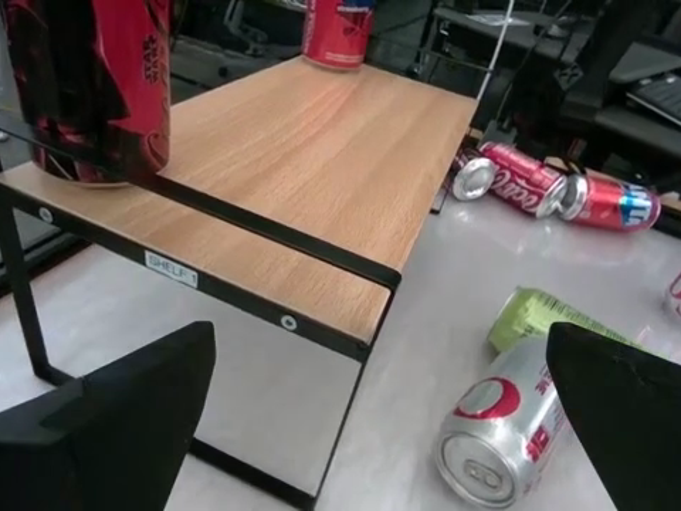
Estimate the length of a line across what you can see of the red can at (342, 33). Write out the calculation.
True size ≈ 6.4 cm
Endpoints: (304, 29), (367, 36)
Size in pixels = √((367 − 304)² + (36 − 29)²) = 63 px
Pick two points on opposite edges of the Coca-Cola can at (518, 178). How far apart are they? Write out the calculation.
True size ≈ 6.4 cm
Endpoints: (507, 201), (529, 157)
Size in pixels = √((529 − 507)² + (201 − 157)²) = 49 px
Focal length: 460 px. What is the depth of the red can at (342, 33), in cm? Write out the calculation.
Distance from the camera = focal length × true size / size in pixels = 460 × 6.4 / 63 = 46.7 cm
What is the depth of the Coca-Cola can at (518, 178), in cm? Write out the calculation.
Distance from the camera = focal length × true size / size in pixels = 460 × 6.4 / 49 = 60.1 cm
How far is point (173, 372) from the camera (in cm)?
8.5
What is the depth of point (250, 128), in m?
0.32
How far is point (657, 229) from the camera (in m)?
0.70
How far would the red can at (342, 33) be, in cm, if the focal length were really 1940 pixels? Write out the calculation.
Distance from the camera = focal length × true size / size in pixels = 1940 × 6.4 / 63 = 197.1 cm
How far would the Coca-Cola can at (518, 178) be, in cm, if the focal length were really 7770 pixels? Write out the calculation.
Distance from the camera = focal length × true size / size in pixels = 7770 × 6.4 / 49 = 1014.9 cm
